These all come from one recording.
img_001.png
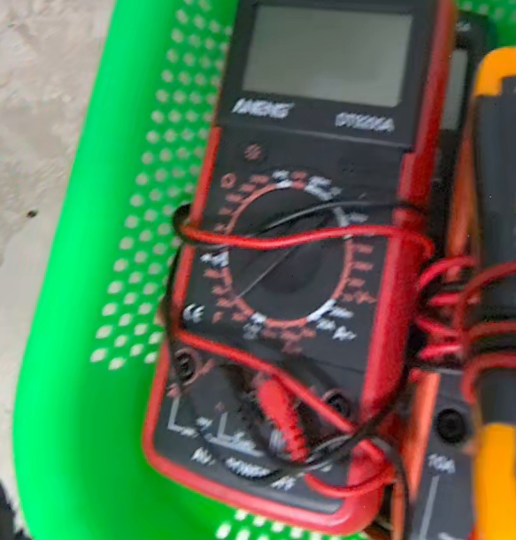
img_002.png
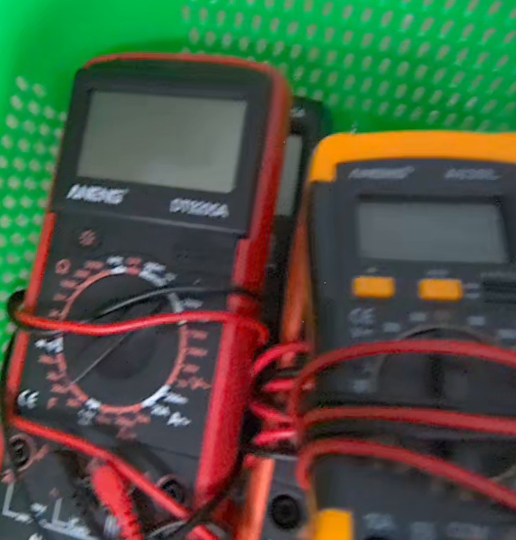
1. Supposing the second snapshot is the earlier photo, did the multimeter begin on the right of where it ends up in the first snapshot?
no
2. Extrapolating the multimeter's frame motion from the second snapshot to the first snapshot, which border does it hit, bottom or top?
top
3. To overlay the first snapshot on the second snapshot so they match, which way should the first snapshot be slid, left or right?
left
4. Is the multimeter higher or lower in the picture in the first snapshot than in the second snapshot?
higher
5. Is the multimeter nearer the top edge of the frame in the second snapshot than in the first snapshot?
no
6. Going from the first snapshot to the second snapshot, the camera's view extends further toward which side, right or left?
right
